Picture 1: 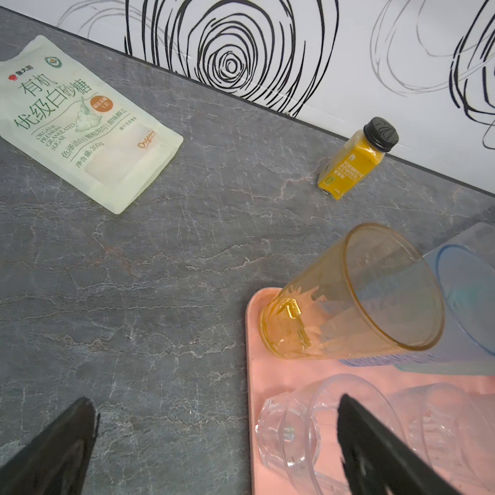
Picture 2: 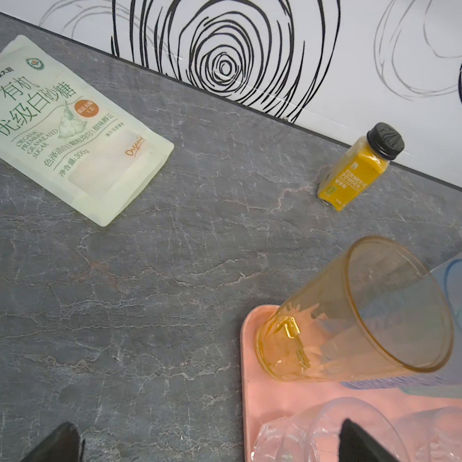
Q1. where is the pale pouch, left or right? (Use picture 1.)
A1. left

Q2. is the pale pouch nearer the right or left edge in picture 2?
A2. left

